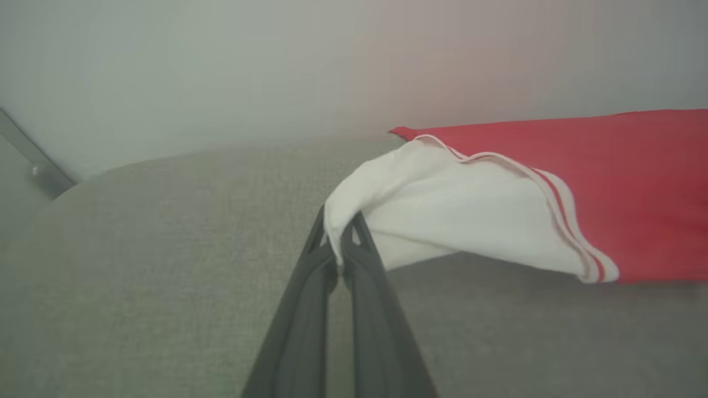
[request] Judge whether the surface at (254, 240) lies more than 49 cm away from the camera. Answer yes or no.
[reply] No.
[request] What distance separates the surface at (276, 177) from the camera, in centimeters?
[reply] Roughly 27.3 cm.
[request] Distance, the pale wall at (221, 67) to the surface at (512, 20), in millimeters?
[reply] Roughly 428 mm.
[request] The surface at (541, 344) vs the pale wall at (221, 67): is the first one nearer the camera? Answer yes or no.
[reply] Yes.
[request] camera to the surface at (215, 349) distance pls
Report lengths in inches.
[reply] Roughly 6.0 in.
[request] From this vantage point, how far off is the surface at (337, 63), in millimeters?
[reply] Roughly 417 mm.
